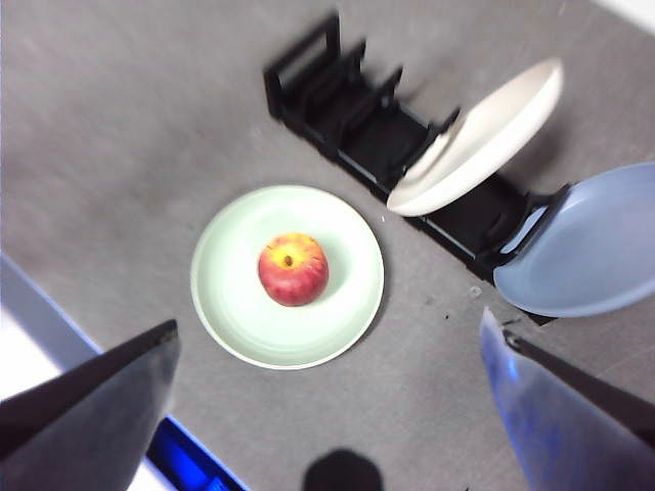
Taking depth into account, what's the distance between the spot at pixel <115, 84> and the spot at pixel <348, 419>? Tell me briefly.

I get 48.9 cm.

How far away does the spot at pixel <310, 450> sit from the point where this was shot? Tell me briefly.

Close to 44.4 cm.

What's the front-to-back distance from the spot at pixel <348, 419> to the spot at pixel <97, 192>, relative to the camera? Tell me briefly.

7.4 cm more distance.

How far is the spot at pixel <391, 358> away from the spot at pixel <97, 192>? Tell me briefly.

Close to 37.7 cm.

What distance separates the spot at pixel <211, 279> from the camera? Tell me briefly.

The spot at pixel <211, 279> sits about 48.7 cm away.

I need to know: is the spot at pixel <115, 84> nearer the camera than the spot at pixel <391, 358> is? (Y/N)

N

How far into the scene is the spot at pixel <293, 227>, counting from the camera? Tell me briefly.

52.4 cm, roughly.

